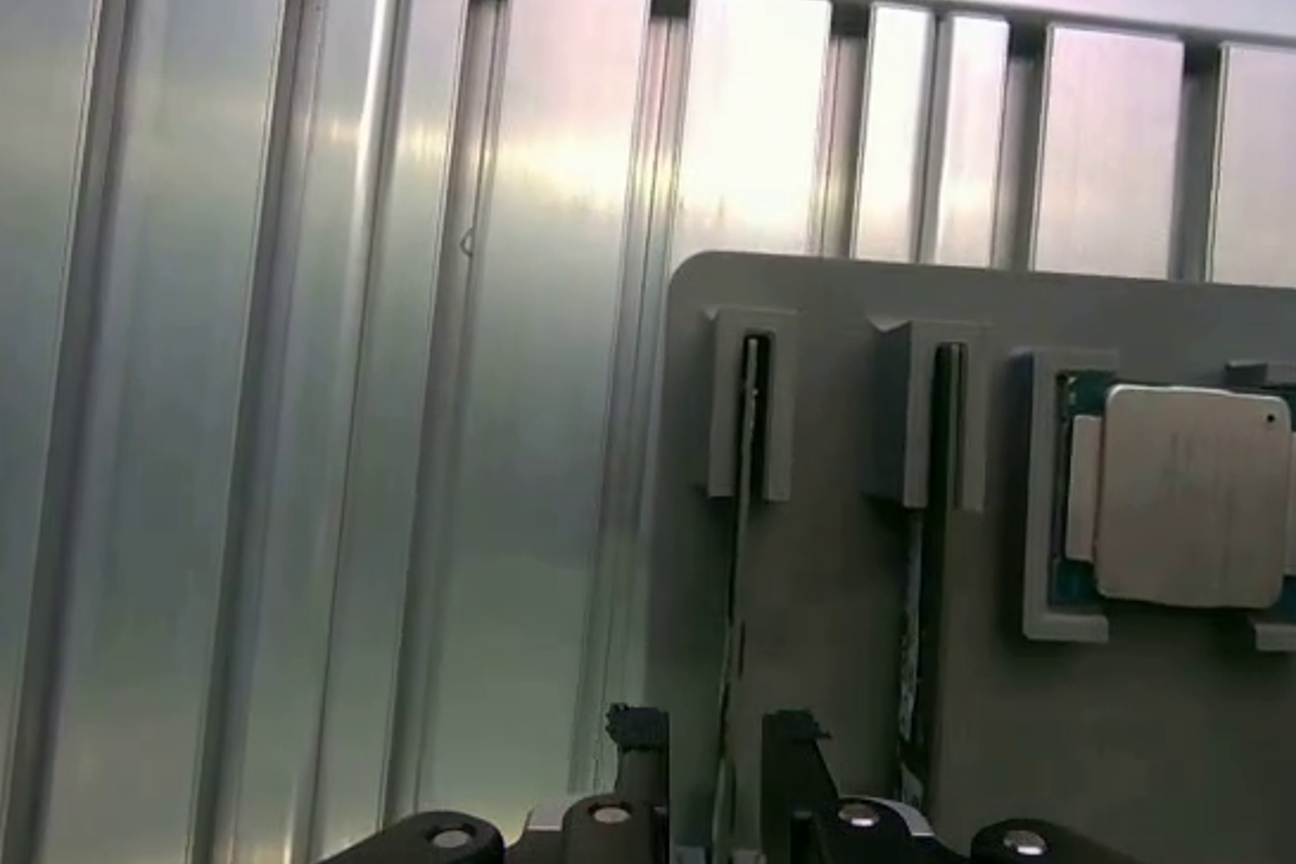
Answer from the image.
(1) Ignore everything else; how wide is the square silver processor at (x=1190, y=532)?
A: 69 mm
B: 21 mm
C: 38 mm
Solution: C
